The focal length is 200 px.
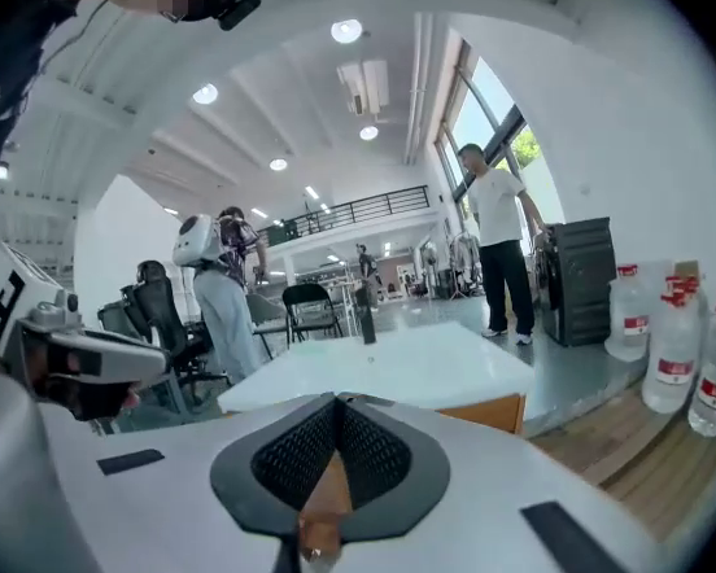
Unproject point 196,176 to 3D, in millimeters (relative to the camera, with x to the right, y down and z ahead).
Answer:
(-5083, -3650, 4644)

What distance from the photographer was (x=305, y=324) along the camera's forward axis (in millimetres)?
1774

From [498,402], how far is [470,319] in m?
2.539

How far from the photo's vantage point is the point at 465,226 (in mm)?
4689

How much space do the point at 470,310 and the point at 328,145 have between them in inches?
240.37

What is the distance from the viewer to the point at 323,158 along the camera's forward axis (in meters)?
5.599

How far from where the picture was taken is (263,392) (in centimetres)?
34.8

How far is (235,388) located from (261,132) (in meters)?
6.420

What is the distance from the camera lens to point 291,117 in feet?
13.239

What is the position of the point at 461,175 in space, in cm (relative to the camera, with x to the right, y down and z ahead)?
(254.3, -269.6, 422.8)

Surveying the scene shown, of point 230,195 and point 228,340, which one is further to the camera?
point 230,195

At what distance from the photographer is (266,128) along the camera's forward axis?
420.7cm

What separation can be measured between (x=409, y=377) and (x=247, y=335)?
1.322 m

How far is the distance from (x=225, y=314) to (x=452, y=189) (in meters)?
5.728

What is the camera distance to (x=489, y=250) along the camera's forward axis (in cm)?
145.9

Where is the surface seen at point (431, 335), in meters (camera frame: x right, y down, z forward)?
(0.220, 0.143, 0.563)

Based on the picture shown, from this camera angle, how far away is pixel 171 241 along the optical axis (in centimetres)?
280.2

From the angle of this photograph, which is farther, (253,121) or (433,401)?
(253,121)

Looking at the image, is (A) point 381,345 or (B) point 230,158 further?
(B) point 230,158

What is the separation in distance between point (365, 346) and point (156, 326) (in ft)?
5.155

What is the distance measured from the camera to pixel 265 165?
542.2cm

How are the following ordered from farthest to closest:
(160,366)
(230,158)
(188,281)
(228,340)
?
(230,158) > (188,281) > (228,340) > (160,366)

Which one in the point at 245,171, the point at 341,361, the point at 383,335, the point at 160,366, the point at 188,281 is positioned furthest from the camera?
the point at 245,171
